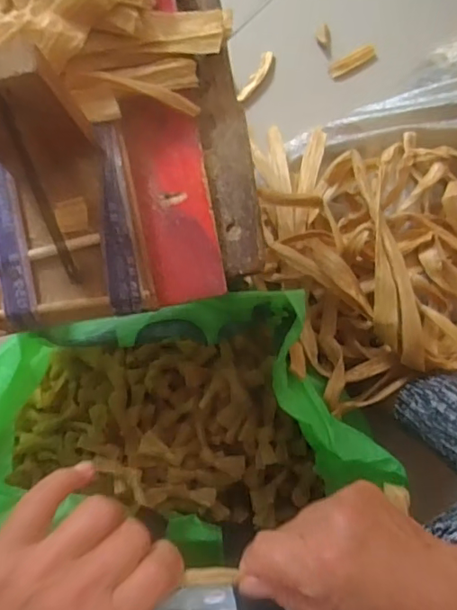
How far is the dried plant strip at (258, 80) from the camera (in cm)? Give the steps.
Edges: (272, 52), (240, 102)
Real span: about 8.9 cm
Span in the image = sqrt((272 - 240)^2 + (102 - 52)^2) = 59 px
Focal length: about 540 px
Depth = focal length * real span / span in the image = 540 * 8.9 / 59 = 81.5 cm
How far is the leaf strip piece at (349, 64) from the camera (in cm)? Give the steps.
Edges: (328, 75), (375, 50)
Real span: about 8.0 cm
Span in the image = sqrt((375 - 328)^2 + (75 - 50)^2) = 53 px
Depth = focal length * real span / span in the image = 540 * 8.0 / 53 = 81.5 cm
